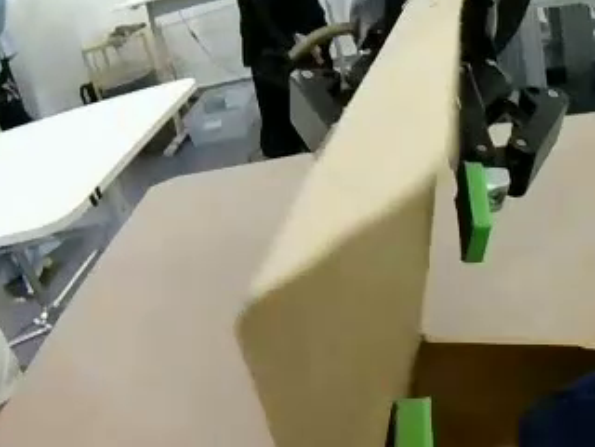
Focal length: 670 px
Operator: Looking at this photo, what's the depth of the spot at pixel (506, 377)? Use cm.
Robot: 33.2
Operator: I need to know: is the spot at pixel (467, 429) over 20 centimeters from the camera?
Robot: Yes
Operator: How far is the spot at pixel (17, 280) from me, looking through this camera? Use cm.
Robot: 262.2
Operator: What is the depth value of the spot at pixel (473, 230)? Use cm.
Robot: 25.9
